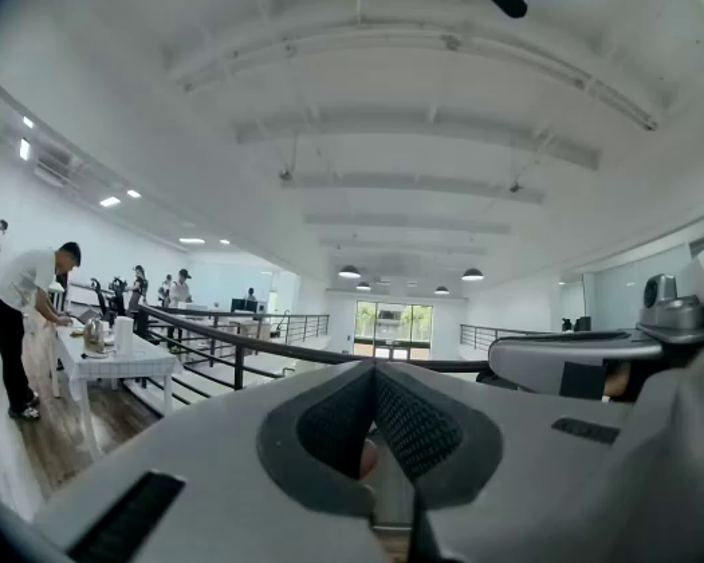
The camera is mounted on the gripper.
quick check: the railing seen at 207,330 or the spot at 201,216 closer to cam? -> The railing seen at 207,330
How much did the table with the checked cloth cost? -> I can't tell its price from a photo.
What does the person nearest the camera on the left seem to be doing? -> Leaning over to do something at a table
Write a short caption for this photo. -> Gripper view of a bright upstairs workspace
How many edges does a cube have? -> Twelve edges
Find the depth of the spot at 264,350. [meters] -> 1.41 metres
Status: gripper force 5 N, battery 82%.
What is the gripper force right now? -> The gripper force is 5 N.
